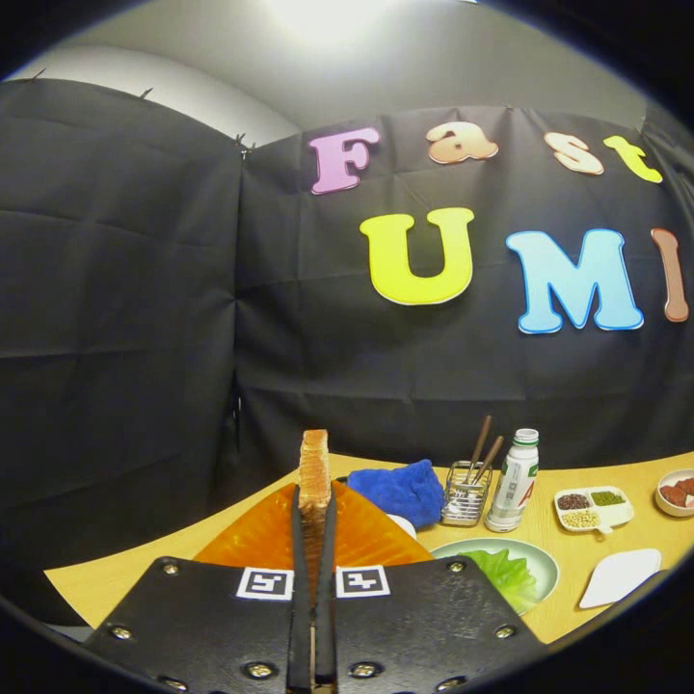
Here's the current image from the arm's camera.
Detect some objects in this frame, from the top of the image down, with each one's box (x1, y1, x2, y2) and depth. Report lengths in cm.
- yellow letter U: [360, 207, 474, 305], 83.9 cm
- white bottle: [485, 428, 539, 532], 35.8 cm
- blue cloth: [347, 459, 444, 529], 46.8 cm
- wire utensil holder: [440, 461, 492, 527], 41.8 cm

